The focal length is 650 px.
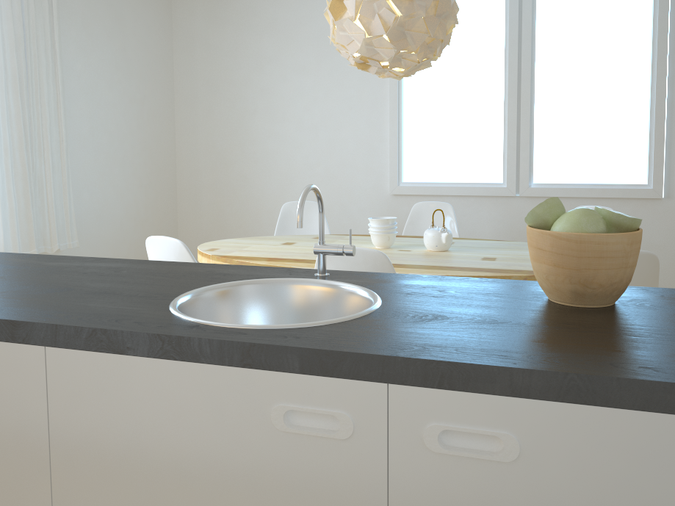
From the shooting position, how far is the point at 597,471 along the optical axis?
87cm

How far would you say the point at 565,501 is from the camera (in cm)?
89

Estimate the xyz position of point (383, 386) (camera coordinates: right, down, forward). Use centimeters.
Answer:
(7, 19, 94)

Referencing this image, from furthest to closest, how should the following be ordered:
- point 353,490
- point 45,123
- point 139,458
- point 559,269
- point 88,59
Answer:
point 88,59
point 45,123
point 559,269
point 139,458
point 353,490

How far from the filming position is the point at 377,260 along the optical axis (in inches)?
89.0

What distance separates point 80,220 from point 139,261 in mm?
2979

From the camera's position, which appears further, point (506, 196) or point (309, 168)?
point (309, 168)

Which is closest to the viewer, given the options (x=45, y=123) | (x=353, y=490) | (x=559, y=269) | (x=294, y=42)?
(x=353, y=490)

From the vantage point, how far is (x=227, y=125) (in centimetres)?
531

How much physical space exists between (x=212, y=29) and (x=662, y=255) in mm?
3817

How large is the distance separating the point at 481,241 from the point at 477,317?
257 centimetres

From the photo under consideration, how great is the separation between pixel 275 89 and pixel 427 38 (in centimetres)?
243

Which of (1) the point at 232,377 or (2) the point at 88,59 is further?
(2) the point at 88,59

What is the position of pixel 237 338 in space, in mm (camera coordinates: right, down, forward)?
(-155, 131, 1021)

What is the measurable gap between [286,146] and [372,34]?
2.40m

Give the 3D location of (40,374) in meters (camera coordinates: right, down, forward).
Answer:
(-0.51, 0.21, 1.14)

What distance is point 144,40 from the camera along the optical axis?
196 inches

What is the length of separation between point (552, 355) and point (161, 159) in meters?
4.80

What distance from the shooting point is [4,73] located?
11.9 feet

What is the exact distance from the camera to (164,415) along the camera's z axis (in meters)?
1.07

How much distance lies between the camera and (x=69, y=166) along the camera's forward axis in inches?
165

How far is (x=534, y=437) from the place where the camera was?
886 millimetres

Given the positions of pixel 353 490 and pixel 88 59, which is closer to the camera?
pixel 353 490
